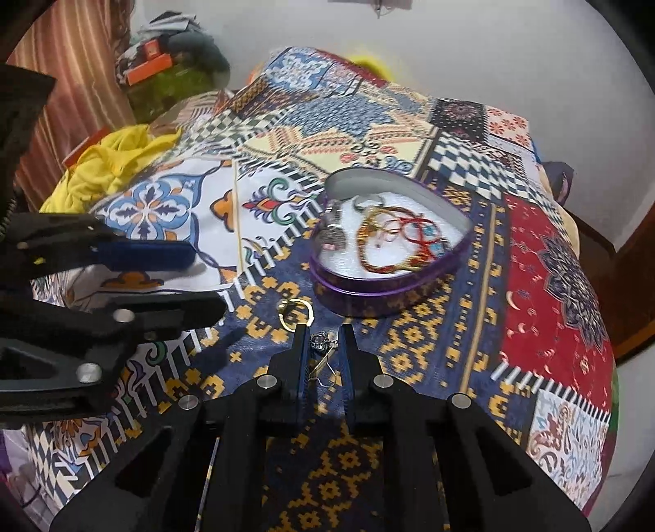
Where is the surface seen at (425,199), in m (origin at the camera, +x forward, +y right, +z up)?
(0.152, 0.070, 0.047)

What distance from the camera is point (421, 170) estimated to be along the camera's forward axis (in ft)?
0.678

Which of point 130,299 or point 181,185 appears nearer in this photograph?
point 130,299

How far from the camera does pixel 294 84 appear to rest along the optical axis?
1.457 ft

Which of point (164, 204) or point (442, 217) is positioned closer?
point (442, 217)

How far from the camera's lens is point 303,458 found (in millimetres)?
91

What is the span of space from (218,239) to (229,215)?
23mm

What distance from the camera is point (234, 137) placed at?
0.234 metres

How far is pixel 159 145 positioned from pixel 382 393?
1.992 feet

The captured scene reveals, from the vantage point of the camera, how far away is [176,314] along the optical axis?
0.293ft

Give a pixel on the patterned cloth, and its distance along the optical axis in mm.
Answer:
(409, 343), 121 mm

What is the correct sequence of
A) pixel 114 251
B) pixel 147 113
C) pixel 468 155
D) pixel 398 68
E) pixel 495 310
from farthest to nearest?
pixel 147 113 → pixel 398 68 → pixel 468 155 → pixel 495 310 → pixel 114 251

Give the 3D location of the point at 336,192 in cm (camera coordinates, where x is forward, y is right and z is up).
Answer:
(16.3, 1.1, 5.3)

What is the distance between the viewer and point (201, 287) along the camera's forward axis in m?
0.142

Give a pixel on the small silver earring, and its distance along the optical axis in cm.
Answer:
(323, 343), 12.8 cm

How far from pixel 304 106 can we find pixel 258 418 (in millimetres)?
324

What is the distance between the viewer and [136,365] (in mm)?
99

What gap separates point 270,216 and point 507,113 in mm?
694

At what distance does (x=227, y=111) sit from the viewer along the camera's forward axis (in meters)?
0.391

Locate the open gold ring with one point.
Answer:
(295, 313)
